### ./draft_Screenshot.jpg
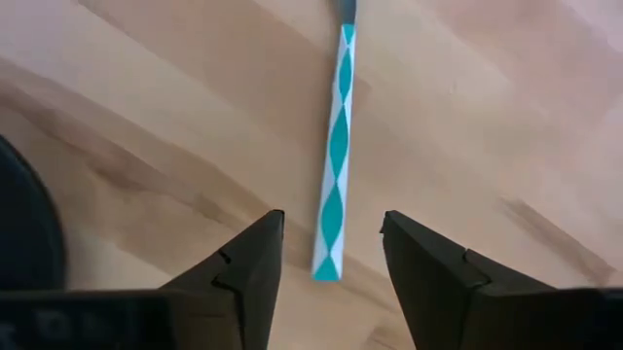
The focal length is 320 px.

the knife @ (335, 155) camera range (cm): 15
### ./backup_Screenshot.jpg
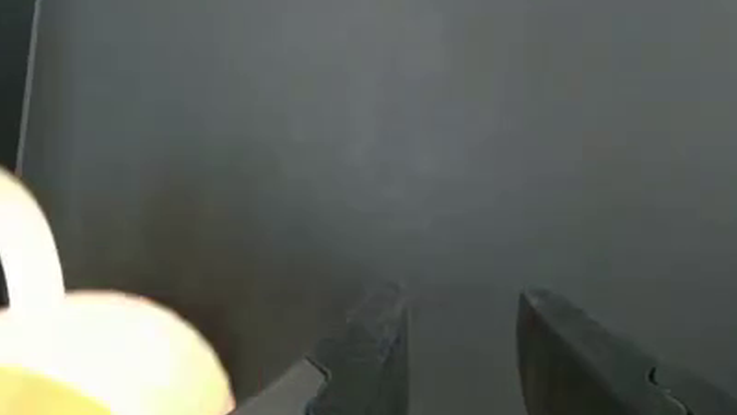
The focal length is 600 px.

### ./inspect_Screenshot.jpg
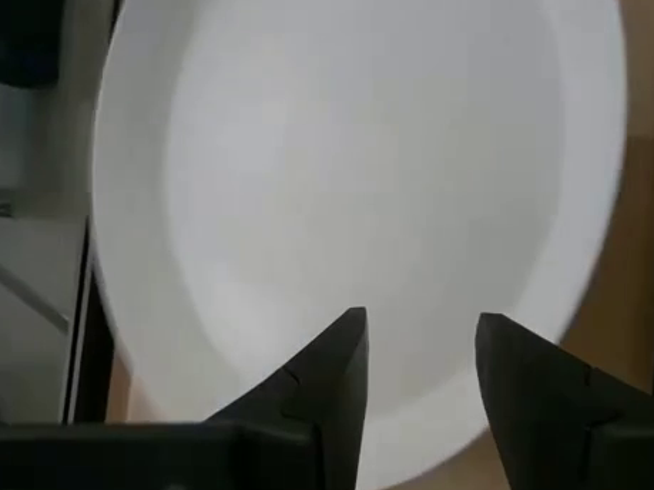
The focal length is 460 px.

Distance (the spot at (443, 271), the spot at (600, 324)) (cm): 6
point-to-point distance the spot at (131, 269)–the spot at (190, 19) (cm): 15
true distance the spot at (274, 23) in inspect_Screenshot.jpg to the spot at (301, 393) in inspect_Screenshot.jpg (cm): 25
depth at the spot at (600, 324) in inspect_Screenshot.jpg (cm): 15
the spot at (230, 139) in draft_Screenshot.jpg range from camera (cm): 15
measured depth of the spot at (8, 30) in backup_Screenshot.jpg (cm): 22
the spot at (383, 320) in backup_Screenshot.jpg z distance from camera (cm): 9
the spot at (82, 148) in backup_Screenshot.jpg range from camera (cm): 23
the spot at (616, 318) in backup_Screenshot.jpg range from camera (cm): 27
